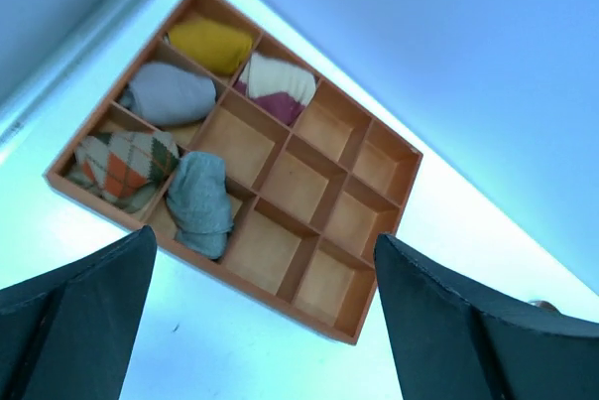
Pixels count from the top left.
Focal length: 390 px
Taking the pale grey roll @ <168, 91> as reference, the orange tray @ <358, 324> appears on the right side in the photo.
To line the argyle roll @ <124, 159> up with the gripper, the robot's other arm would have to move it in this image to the right.
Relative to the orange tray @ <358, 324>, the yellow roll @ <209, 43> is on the left in the image.
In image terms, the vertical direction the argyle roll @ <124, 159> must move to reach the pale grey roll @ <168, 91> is up.
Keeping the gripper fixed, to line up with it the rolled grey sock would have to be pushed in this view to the right.
